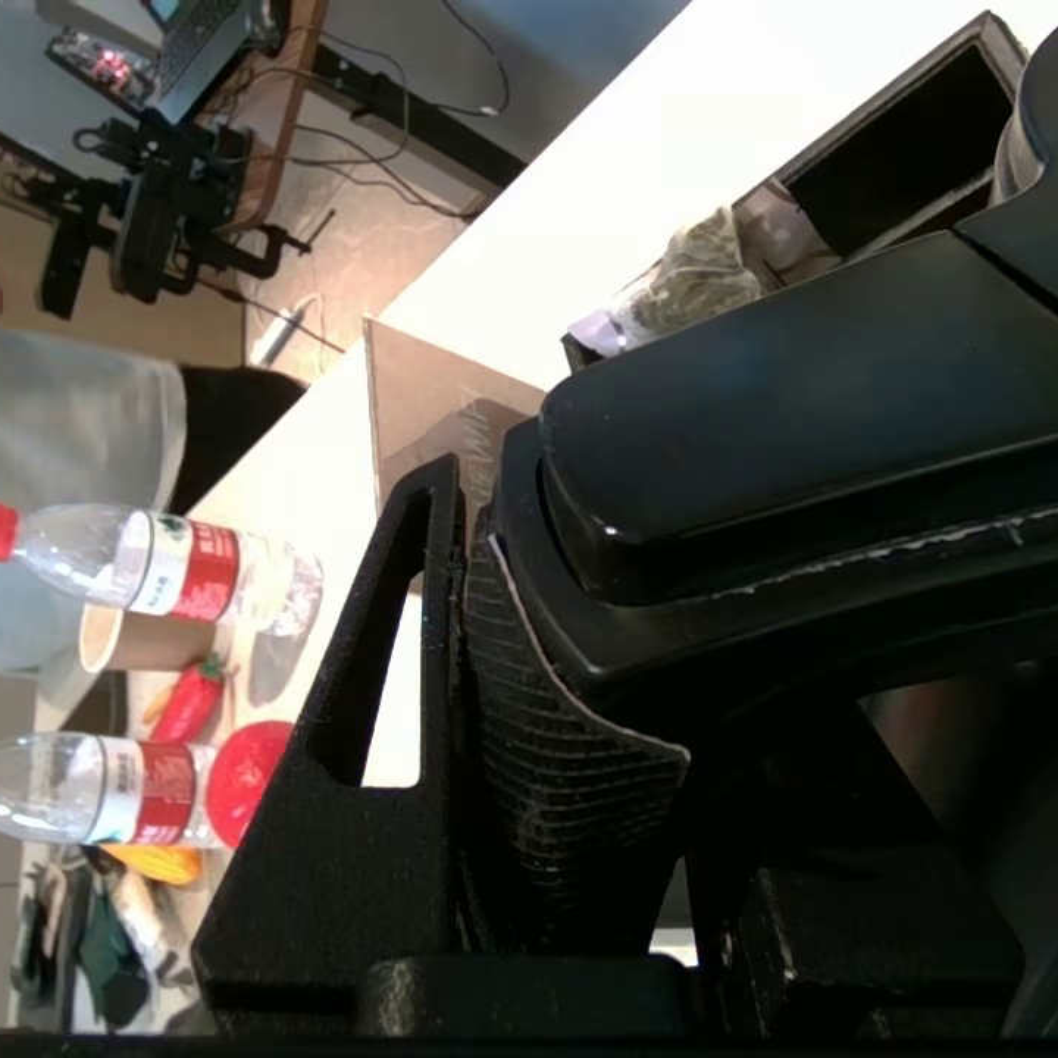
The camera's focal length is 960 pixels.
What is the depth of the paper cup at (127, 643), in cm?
73.1
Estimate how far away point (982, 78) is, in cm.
25.7
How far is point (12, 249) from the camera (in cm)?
317.8
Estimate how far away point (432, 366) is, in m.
0.343
